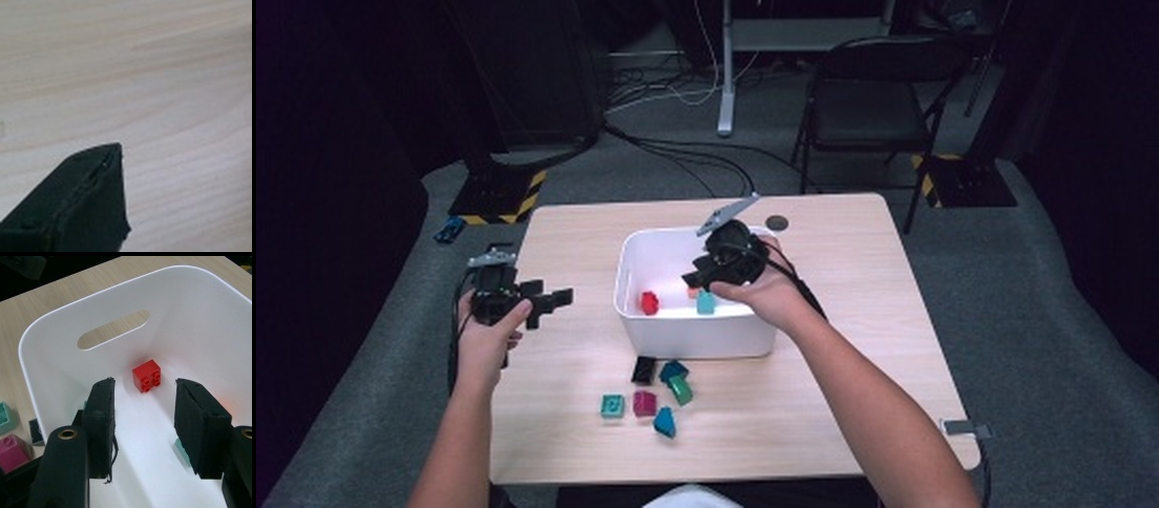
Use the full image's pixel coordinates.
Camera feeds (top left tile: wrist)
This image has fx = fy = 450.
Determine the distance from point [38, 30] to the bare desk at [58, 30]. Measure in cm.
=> 1.2 cm
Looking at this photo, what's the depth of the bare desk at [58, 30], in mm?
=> 310 mm
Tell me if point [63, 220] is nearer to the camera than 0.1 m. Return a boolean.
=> true
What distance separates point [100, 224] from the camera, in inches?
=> 3.5 in
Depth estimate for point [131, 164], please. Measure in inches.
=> 10.0 in
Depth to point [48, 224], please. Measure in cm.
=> 7.3 cm
